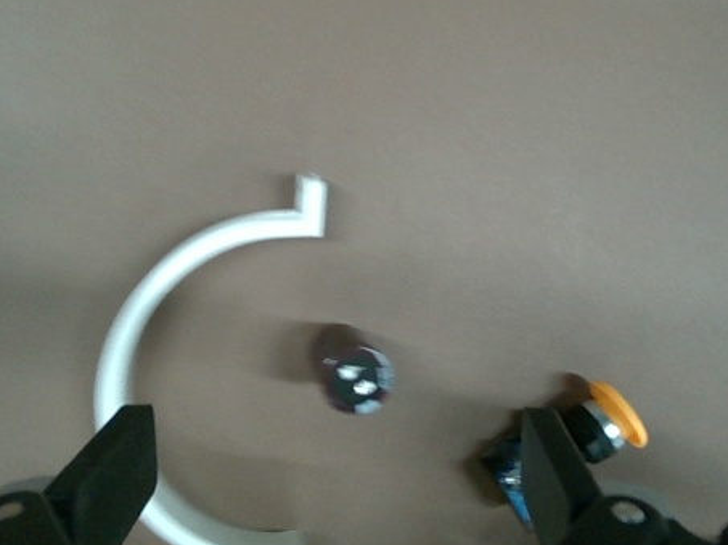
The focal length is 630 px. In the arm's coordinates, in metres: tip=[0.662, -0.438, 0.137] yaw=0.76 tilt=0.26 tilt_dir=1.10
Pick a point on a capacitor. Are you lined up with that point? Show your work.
Capacitor: at (354, 370)
Spot straight below the gripper: (287, 339)
Error right in the picture ~ 0.023 m
Error up in the picture ~ -0.005 m
Picture right, in the arm's axes = (cos(yaw), sin(yaw)) = (cos(0.76), sin(0.76)) = (0.725, 0.689)
Picture up, in the arm's axes = (-sin(yaw), cos(yaw)) = (-0.689, 0.725)
Move = error right * picture right + error up * picture up = 0.023 * (0.725, 0.689) + (-0.005) * (-0.689, 0.725) = (0.020, 0.012) m
Target = tip + move = (0.662, -0.438) + (0.020, 0.012) = (0.682, -0.426) m
Distance to move = sqrt(0.020**2 + 0.012**2) = 0.023 m
Lined up (within 0.02 m)? 0.023 >= 0.02, so no
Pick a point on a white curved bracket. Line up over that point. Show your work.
White curved bracket: at (153, 293)
Spot straight below the gripper: (287, 339)
Error right in the picture ~ -0.057 m
Error up in the picture ~ 0.028 m
Picture right, in the arm's axes = (cos(yaw), sin(yaw)) = (cos(0.76), sin(0.76)) = (0.725, 0.689)
Picture up, in the arm's axes = (-sin(yaw), cos(yaw)) = (-0.689, 0.725)
Move = error right * picture right + error up * picture up = -0.057 * (0.725, 0.689) + 0.028 * (-0.689, 0.725) = (-0.061, -0.019) m
Target = tip + move = (0.662, -0.438) + (-0.061, -0.019) = (0.601, -0.457) m
Distance to move = sqrt((-0.061)**2 + (-0.019)**2) = 0.064 m
Lined up to begin with (within 0.02 m)? 0.064 >= 0.02, so no
